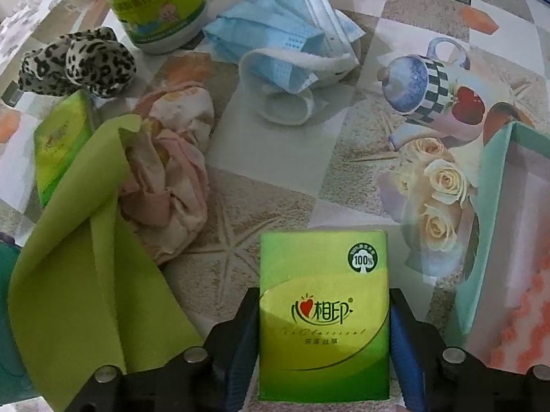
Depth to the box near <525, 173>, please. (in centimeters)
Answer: around 13.8 cm
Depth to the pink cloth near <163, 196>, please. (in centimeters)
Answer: around 12.0 cm
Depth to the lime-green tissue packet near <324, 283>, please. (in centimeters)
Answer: around 10.6 cm
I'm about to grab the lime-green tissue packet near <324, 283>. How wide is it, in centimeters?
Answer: around 4.5 cm
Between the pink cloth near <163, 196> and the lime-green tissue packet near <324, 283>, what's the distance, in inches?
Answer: around 3.0 in
